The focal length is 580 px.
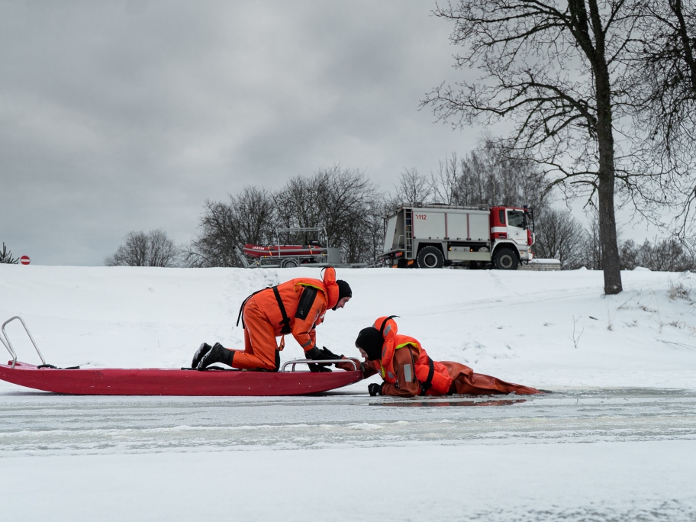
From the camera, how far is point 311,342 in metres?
6.26

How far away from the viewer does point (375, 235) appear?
141ft

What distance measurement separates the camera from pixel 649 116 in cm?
1387

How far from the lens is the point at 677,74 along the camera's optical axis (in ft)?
43.6

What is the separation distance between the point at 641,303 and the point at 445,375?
33.3ft

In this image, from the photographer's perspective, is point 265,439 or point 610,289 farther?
point 610,289

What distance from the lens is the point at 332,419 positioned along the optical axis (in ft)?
13.2

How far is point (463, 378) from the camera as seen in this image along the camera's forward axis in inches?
233

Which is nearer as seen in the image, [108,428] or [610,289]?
[108,428]

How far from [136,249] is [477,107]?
51789mm

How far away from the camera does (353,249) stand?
42612 mm

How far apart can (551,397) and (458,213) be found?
2074 cm

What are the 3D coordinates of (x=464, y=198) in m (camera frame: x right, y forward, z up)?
(8.14, 40.53, 4.36)

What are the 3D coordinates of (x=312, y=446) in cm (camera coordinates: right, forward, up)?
(-18, 296, -95)

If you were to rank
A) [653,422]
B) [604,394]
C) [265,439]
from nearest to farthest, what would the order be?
1. [265,439]
2. [653,422]
3. [604,394]

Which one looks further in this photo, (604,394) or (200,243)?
(200,243)

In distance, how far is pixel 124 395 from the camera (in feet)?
19.6

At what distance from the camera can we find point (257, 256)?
29.1 meters

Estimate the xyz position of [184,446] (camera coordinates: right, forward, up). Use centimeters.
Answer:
(-84, 294, -95)

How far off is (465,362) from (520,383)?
287 centimetres

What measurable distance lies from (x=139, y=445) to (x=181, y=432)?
1.44 feet

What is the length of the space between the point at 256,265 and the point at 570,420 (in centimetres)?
2550

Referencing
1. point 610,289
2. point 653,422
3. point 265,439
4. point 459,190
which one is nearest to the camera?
point 265,439
